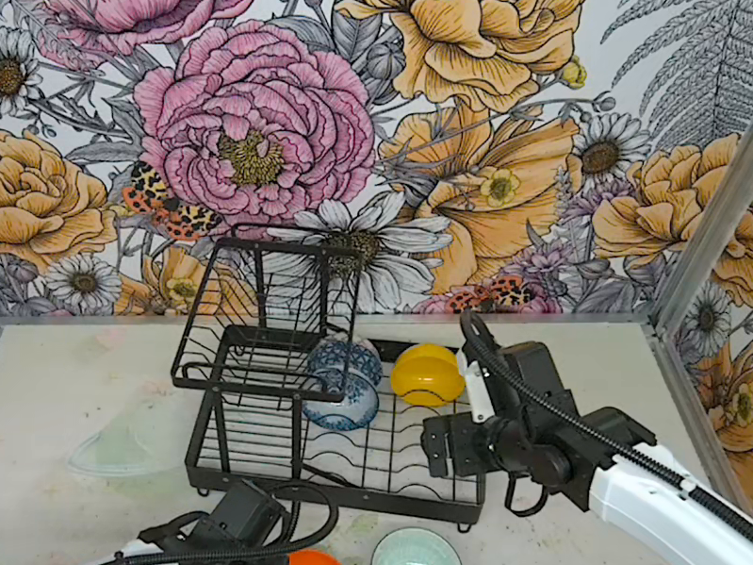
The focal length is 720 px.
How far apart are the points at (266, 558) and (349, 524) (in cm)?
20.9
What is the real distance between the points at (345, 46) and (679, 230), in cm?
62.3
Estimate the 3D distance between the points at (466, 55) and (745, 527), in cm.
69.1
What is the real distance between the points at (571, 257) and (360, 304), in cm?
35.9
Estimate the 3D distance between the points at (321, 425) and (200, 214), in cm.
38.0
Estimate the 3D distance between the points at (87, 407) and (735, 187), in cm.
102.9
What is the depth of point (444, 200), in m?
1.098
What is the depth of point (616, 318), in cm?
128.2
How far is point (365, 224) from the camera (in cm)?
113.2
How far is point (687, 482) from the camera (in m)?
0.540
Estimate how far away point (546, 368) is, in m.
0.652
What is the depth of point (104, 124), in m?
1.000
